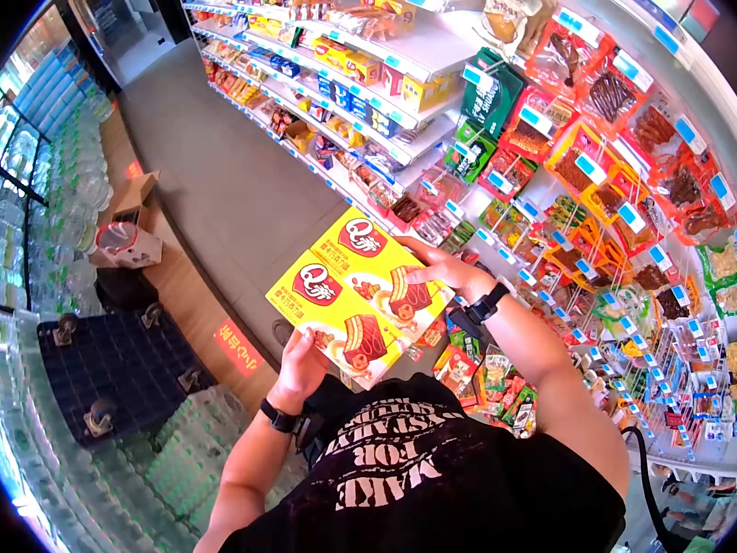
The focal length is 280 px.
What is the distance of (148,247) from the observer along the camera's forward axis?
1.361 metres

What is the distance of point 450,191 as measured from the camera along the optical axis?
47.75 inches

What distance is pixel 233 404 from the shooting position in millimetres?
1174

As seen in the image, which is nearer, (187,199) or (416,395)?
(416,395)

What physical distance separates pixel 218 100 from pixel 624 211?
11.880 feet

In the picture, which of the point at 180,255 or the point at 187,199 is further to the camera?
the point at 187,199

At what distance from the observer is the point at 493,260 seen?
1.377 m

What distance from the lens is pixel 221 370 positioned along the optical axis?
4.299ft

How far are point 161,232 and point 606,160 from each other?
7.577 feet

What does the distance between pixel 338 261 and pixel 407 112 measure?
0.638 m

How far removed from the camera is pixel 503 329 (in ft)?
1.430

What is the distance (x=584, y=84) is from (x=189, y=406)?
5.720 feet

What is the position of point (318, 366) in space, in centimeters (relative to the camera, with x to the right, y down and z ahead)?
(-8.7, 15.5, 46.9)

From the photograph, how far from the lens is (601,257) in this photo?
768 millimetres

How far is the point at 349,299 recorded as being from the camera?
44.2cm

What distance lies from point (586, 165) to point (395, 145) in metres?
0.720

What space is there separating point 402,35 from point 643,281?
113.8 centimetres

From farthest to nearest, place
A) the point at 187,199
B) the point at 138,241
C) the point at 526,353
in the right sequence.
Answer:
the point at 187,199 > the point at 138,241 > the point at 526,353

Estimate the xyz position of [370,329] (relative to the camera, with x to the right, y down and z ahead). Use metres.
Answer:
(0.003, 0.083, 0.436)

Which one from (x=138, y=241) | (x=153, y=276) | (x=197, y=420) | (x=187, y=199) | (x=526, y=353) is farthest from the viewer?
(x=187, y=199)

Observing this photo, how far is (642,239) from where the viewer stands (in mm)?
602

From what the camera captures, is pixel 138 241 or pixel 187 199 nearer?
pixel 138 241

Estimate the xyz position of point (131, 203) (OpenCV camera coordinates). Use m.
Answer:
(-1.788, -0.529, 1.502)
